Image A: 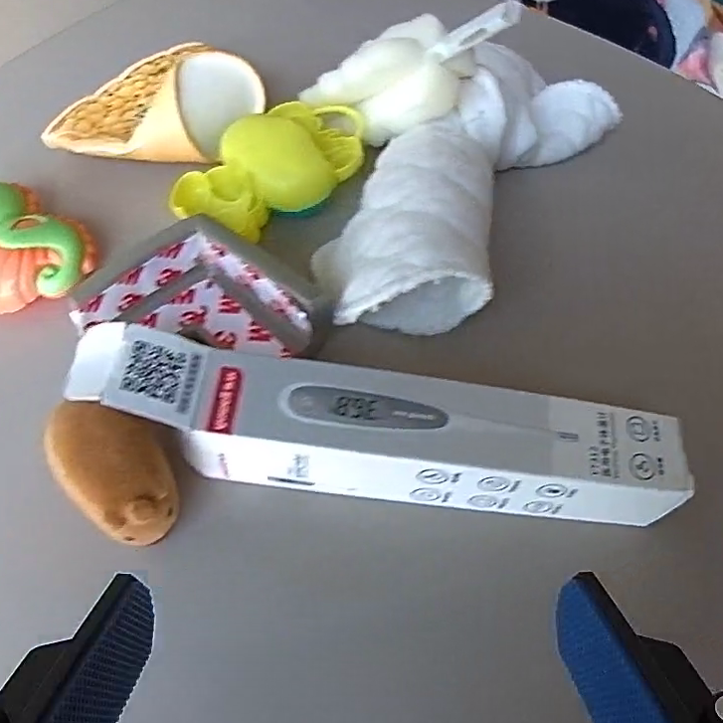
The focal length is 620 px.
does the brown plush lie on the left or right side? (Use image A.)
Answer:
left
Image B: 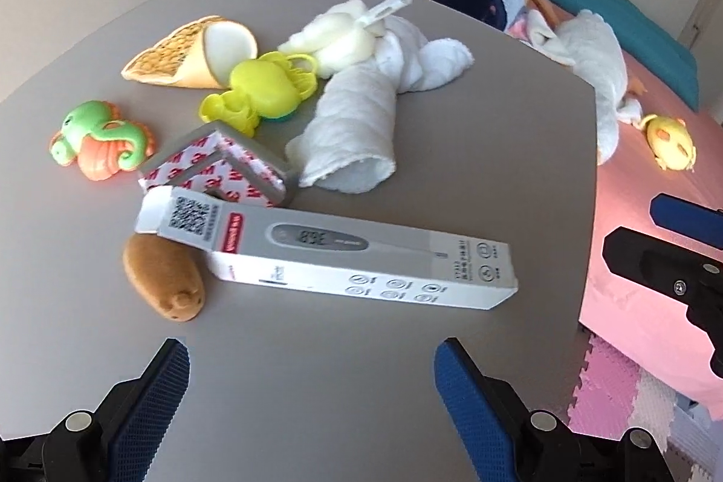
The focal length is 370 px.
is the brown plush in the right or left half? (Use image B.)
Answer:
left
